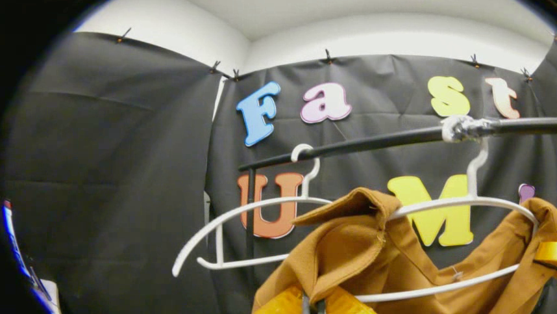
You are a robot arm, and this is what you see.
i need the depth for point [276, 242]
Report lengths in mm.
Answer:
720
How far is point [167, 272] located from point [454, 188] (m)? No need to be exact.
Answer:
1.14
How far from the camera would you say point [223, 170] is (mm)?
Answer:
940
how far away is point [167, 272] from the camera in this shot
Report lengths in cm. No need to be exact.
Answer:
62
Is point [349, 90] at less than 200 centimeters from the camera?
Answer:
yes
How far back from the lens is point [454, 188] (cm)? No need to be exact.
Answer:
50
